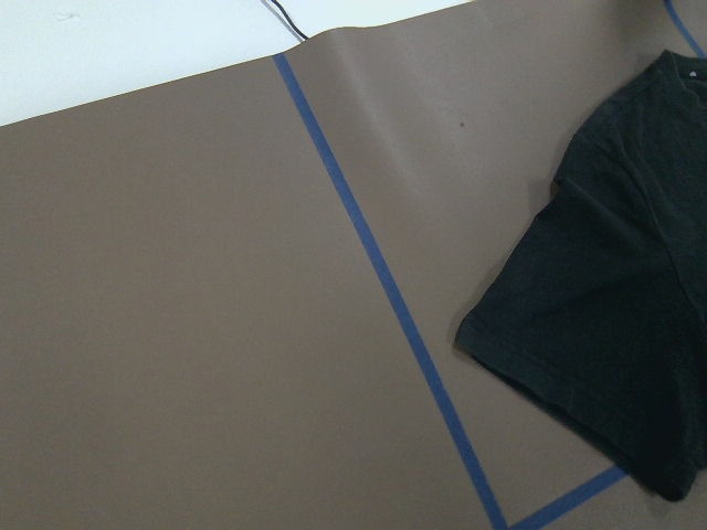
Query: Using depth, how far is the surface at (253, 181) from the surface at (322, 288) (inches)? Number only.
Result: 3.9
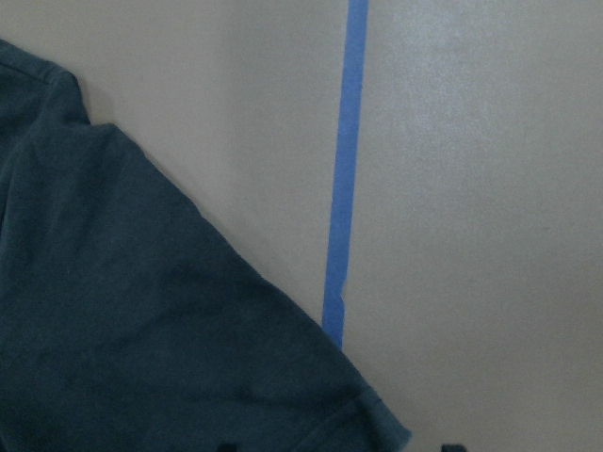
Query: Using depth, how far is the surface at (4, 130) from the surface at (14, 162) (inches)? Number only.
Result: 1.0
